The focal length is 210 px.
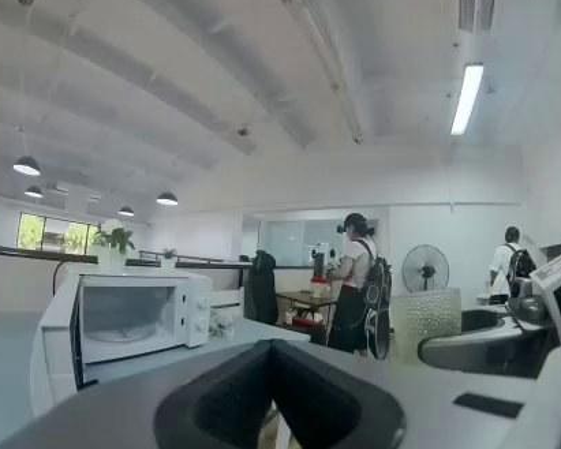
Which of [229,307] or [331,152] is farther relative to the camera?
[331,152]

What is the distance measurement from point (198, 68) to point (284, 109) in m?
1.468

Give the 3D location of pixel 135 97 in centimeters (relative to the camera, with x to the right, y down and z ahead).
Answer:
(-240.0, -218.7, 270.7)

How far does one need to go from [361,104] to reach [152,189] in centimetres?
560.9

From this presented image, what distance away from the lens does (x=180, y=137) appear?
385.5cm

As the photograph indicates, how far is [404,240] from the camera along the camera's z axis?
3049 millimetres

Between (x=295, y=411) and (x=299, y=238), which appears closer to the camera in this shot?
(x=295, y=411)

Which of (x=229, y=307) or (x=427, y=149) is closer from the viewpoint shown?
(x=229, y=307)

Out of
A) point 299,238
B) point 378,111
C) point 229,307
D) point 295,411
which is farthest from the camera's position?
point 299,238

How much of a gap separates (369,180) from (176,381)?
3802mm

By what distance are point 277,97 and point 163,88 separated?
74.44 inches

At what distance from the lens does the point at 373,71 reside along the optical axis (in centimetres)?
218.4

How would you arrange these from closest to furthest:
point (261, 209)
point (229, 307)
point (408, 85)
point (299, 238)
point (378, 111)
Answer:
point (229, 307) < point (408, 85) < point (378, 111) < point (261, 209) < point (299, 238)

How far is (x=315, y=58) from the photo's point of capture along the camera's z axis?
2108mm

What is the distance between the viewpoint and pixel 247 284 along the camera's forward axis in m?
1.552

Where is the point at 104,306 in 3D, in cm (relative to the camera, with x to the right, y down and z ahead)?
(-61.1, 28.3, 54.3)

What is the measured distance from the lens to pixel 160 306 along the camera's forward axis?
2.027 feet

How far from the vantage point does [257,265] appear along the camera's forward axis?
1604 millimetres

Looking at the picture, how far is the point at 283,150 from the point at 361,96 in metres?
2.061

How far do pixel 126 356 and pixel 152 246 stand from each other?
596.7 centimetres

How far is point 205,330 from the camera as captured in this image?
0.634 meters

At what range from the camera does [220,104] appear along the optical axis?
3.185 meters

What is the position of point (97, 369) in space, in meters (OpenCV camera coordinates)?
(-0.447, 0.356, 0.327)
